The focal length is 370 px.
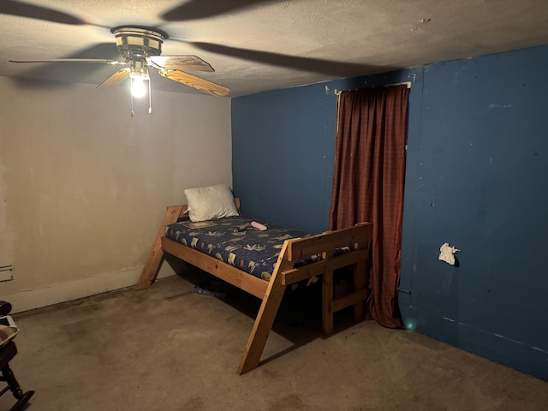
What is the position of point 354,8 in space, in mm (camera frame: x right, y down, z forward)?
(341, -827, 1545)

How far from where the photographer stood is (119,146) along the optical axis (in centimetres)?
366

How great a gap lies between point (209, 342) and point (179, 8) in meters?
2.21

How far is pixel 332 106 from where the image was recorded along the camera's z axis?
3291mm

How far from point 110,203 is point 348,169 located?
2350 mm

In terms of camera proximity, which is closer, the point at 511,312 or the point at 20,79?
the point at 511,312

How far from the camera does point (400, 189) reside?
2.84 metres

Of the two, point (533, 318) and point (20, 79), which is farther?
point (20, 79)

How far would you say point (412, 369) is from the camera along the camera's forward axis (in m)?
2.43

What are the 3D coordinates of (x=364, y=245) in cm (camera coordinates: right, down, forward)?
(74, 33, 301)

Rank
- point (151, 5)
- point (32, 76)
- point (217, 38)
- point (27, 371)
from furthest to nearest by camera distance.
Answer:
point (32, 76) > point (27, 371) > point (217, 38) > point (151, 5)

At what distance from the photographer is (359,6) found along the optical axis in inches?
59.7

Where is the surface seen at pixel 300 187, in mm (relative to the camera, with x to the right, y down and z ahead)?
(264, -177, 3707)

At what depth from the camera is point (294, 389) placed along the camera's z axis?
222 centimetres

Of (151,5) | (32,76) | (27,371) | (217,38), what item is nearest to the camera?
(151,5)

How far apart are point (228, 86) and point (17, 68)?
1691 mm

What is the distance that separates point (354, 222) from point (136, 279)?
238 cm

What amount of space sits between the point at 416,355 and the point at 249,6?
7.95ft

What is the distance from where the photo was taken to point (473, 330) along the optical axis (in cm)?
259

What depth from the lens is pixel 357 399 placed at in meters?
2.13

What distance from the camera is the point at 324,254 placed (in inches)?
108

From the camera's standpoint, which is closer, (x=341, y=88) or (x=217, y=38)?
(x=217, y=38)

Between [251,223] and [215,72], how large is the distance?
1.56m
